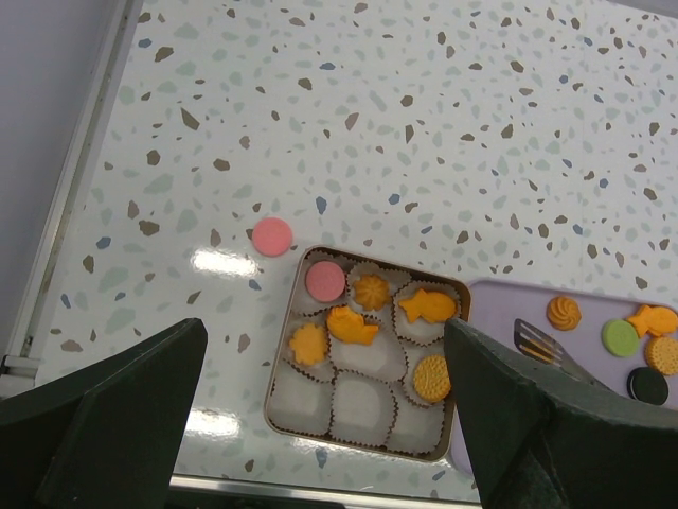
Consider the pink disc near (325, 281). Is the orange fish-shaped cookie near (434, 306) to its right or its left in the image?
Right
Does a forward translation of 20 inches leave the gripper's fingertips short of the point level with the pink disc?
No
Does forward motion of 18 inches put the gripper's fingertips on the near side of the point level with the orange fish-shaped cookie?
No
